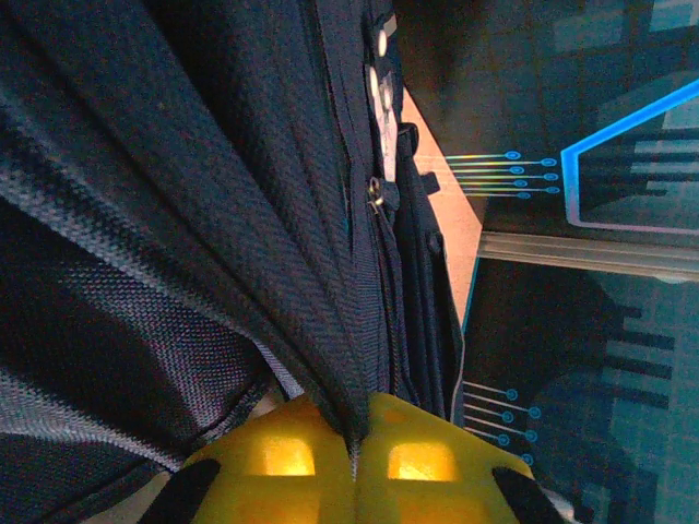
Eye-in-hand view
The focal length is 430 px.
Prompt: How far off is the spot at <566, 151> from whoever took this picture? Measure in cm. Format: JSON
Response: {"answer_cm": 47.9}

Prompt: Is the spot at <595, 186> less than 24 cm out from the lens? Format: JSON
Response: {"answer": false}

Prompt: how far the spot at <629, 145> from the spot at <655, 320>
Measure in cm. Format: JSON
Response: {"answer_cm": 34.0}

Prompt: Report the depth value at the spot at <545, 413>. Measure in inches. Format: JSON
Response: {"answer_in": 26.7}

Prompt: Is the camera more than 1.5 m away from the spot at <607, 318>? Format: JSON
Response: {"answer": false}

